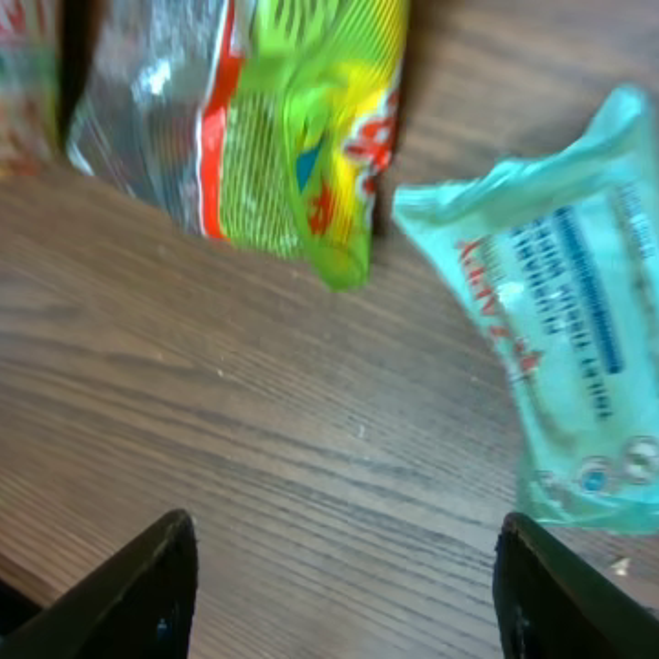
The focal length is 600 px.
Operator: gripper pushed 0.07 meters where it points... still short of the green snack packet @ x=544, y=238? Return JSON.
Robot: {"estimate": true}
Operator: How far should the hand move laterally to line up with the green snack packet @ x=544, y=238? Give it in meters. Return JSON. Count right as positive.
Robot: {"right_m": 0.055}
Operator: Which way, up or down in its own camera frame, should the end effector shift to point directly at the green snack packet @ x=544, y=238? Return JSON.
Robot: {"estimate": "up"}
